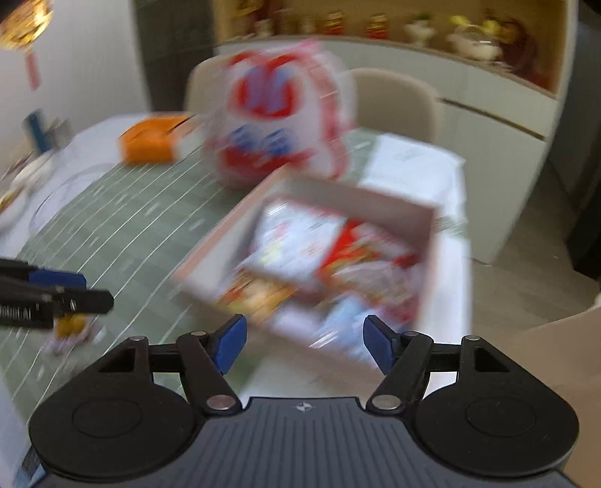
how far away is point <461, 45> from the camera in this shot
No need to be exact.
31 inches
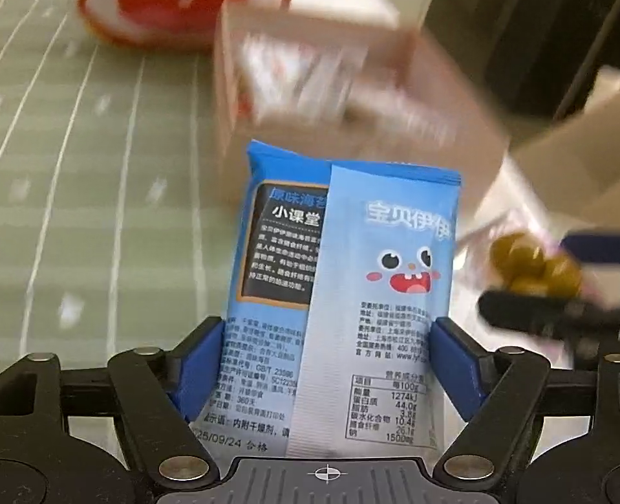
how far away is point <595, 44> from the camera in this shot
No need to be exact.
71 inches
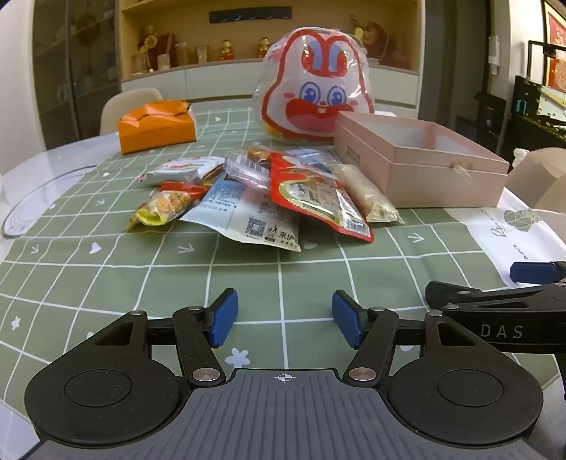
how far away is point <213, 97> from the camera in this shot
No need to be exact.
48 inches
